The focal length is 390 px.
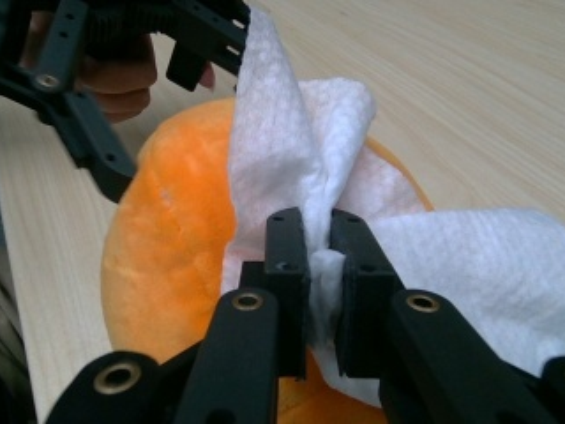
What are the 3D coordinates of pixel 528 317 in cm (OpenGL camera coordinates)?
(6.4, -2.7, -10.0)

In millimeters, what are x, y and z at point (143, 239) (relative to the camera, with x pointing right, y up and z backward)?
(-38, -7, -104)

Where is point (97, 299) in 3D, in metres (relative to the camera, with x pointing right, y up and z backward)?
(-0.099, -0.047, -0.202)

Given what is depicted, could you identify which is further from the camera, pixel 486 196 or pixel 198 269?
pixel 486 196

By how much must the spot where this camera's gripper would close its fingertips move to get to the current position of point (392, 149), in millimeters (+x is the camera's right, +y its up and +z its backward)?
(69, 49, -150)

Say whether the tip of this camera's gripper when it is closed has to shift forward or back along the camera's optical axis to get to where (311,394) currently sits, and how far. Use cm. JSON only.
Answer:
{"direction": "back", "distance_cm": 2.6}

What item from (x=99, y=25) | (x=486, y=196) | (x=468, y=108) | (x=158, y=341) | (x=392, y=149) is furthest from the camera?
(x=468, y=108)

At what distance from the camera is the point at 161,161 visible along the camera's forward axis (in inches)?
4.49

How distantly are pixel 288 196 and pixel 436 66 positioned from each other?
28.2 centimetres

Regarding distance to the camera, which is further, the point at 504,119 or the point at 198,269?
the point at 504,119

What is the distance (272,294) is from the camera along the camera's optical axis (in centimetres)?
6.9

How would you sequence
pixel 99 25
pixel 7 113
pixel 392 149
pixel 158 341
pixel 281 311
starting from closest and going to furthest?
pixel 281 311
pixel 158 341
pixel 99 25
pixel 392 149
pixel 7 113

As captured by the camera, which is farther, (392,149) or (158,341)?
(392,149)

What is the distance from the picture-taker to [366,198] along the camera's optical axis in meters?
0.122

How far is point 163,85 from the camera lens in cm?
33.2

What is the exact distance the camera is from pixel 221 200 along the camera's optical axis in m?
0.107

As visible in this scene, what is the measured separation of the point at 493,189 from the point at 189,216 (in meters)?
0.202

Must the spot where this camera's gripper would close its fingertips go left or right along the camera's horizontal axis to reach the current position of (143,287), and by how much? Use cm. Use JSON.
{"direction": "left", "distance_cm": 4.2}

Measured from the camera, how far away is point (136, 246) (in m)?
0.104

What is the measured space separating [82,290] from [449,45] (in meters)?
0.350

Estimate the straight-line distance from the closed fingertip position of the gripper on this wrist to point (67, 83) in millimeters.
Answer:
105

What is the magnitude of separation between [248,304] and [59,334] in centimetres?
16.9

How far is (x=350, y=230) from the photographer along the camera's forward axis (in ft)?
0.301

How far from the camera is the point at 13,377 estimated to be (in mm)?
273

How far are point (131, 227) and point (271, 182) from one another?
4.2cm

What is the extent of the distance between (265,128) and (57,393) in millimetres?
162

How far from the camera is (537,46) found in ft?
1.097
